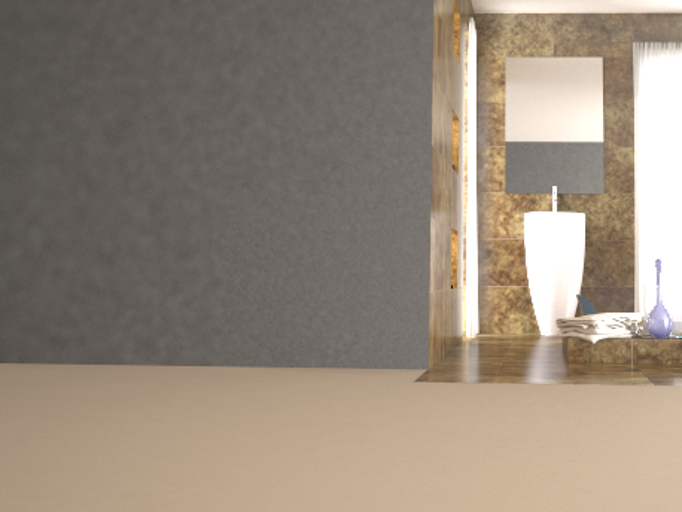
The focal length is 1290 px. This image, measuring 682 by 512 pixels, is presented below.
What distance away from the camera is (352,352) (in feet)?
20.8

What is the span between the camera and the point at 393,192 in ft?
20.8

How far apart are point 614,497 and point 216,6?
14.1 feet

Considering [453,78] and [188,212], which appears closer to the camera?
[188,212]

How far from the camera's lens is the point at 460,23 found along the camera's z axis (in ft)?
27.6

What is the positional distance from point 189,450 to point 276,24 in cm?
338

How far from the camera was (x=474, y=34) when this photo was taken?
9.15 meters

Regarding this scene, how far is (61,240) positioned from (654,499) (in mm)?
4393

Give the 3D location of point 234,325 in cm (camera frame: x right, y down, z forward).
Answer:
(-50, 31, 644)

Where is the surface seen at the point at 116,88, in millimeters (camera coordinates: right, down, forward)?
(-1125, -848, 6549)

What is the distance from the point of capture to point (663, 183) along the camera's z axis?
9.82m

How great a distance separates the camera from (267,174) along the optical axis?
6426mm

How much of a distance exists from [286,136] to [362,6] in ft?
2.45

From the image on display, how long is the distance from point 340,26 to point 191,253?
133 centimetres

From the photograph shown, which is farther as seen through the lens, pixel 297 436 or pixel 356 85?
pixel 356 85

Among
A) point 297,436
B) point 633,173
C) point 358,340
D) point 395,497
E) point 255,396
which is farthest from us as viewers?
point 633,173

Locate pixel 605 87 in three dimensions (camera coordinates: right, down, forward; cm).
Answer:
(207, -131, 993)

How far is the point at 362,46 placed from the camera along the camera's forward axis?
6.36m

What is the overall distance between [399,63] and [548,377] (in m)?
1.69

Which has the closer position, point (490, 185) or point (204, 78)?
point (204, 78)

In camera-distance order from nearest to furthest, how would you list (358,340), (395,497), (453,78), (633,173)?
(395,497) → (358,340) → (453,78) → (633,173)

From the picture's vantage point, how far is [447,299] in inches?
294

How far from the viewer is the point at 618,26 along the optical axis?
9915mm
